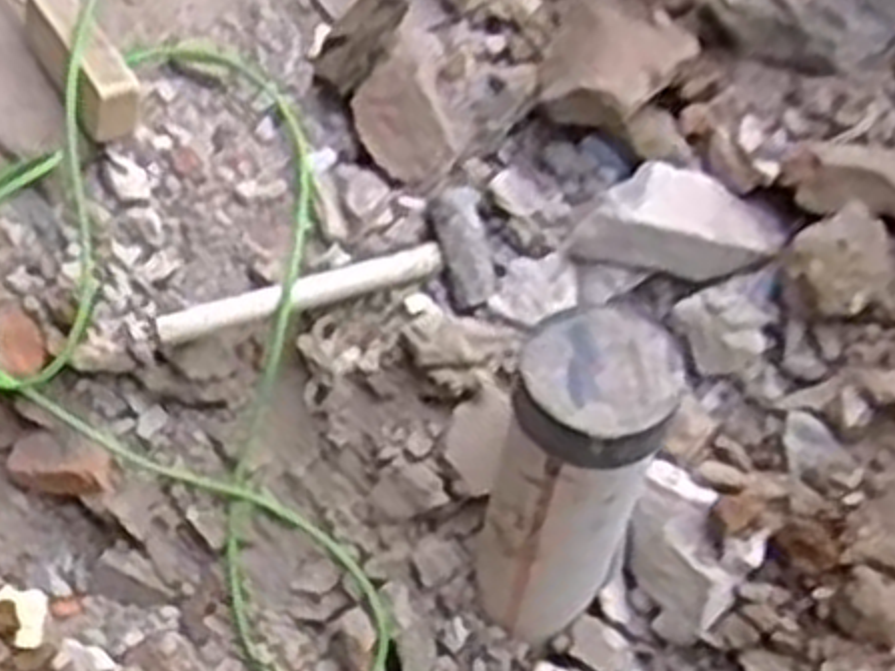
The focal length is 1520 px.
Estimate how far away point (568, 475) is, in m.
1.180
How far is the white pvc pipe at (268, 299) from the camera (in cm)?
133.2
